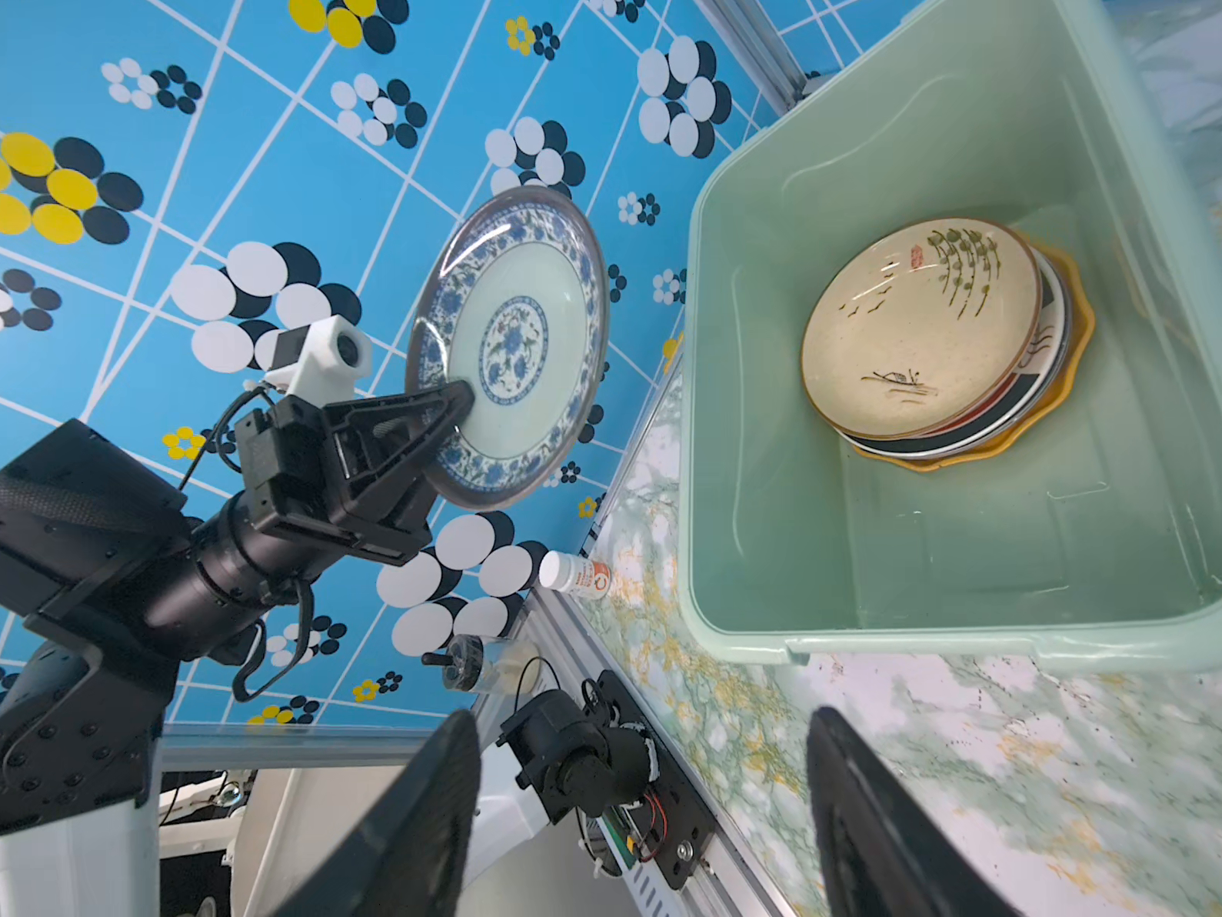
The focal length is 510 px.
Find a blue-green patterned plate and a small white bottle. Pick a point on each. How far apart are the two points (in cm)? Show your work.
Blue-green patterned plate: at (514, 350), depth ≈ 26.8 cm
Small white bottle: at (571, 571), depth ≈ 60.0 cm
Gap in the image plane ≈ 18.4 cm
Depth gap = 60.0 - 26.8 = 33.2 cm
Distance = sqrt(gap in the image plane^2 + depth gap^2) = sqrt(18.4^2 + 33.2^2) = 38.0 cm
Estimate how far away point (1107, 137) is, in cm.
22.5
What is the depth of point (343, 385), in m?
0.317
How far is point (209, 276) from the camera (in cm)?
47.4
